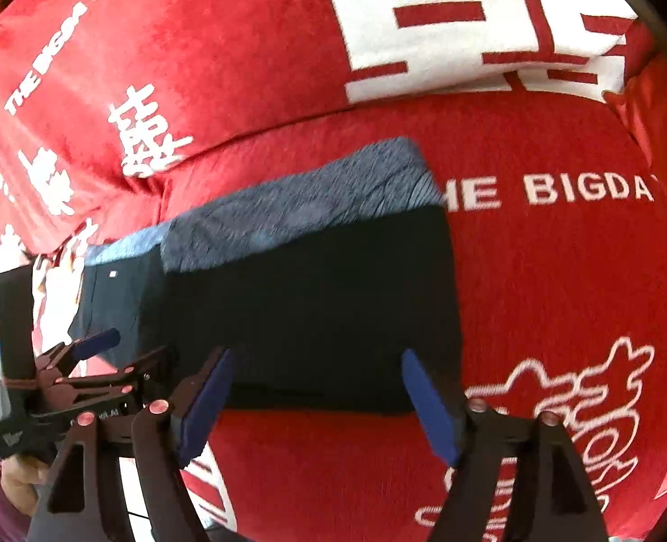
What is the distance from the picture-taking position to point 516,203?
17.6 centimetres

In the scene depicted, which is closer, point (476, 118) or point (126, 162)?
point (476, 118)

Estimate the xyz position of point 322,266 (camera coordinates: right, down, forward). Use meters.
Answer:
(-0.007, -0.003, 0.190)

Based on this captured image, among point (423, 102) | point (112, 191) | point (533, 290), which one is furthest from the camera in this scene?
point (112, 191)

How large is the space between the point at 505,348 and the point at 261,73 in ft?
0.98

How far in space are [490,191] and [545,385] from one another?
5.99 inches

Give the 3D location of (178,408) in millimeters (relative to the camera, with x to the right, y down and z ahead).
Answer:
(-47, 42, 68)

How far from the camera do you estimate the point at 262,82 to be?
20.9 centimetres

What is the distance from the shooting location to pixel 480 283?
0.18 m

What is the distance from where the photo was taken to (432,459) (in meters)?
0.15

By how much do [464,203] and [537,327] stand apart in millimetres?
108

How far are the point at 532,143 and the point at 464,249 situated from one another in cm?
12.7

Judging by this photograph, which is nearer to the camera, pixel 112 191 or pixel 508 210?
pixel 508 210

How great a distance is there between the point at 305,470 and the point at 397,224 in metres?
0.20

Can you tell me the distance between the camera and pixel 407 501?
146 mm

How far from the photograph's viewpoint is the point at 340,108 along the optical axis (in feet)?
0.76

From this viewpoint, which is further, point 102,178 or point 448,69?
point 102,178

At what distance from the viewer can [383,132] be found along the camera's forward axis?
0.766 ft

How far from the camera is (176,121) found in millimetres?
244

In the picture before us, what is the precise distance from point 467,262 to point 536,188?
3.63 inches

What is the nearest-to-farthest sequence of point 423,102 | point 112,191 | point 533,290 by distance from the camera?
point 533,290 < point 423,102 < point 112,191

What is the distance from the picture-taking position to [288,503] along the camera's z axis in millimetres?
177

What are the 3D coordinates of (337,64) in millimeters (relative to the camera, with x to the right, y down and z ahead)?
(5, -178, 190)
